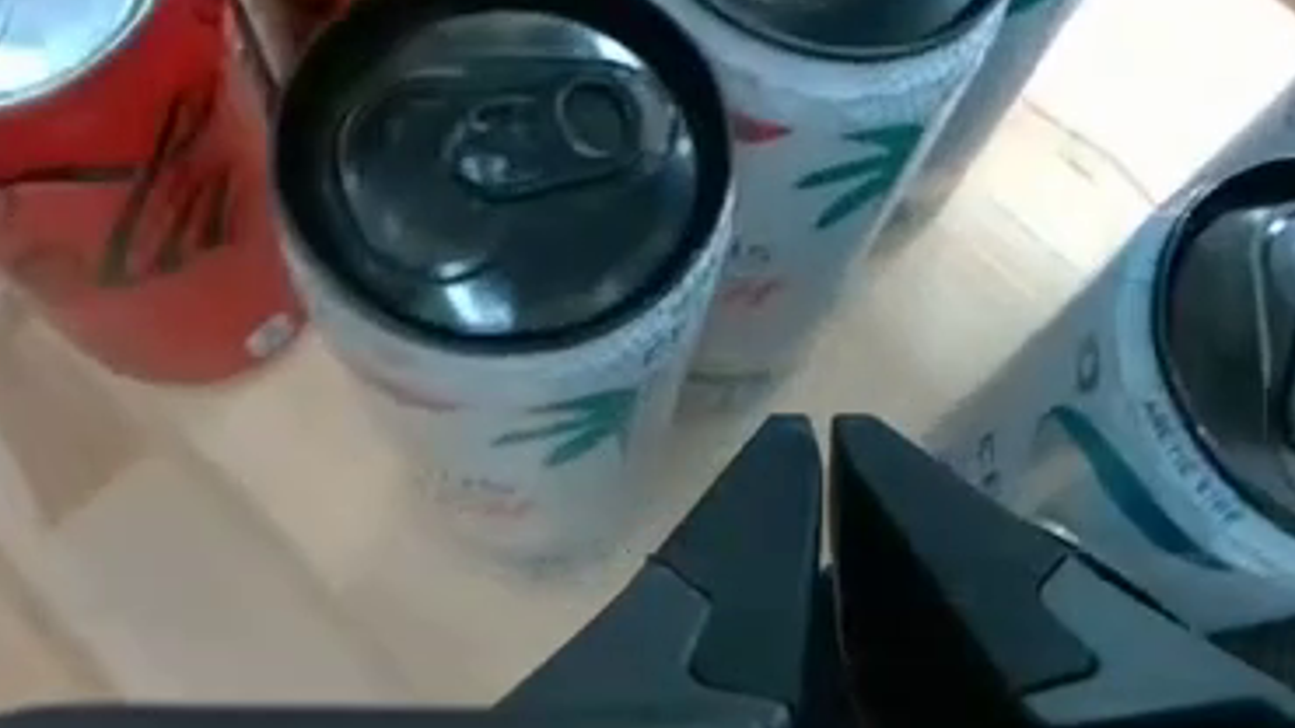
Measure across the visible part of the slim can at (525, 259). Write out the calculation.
True size ~ 4.9 cm
Edge pixels: (292, 259), (722, 259)
Apparent size = 722 - 292 = 430 px
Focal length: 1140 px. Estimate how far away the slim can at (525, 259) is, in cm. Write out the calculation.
Depth = focal length * true size / apparent size = 1140 * 4.9 / 430 = 13.0 cm
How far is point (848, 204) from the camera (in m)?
0.183
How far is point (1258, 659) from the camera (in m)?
0.180
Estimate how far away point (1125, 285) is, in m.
0.145
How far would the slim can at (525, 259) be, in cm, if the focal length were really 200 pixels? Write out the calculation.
Depth = focal length * true size / apparent size = 200 * 4.9 / 430 = 2.3 cm
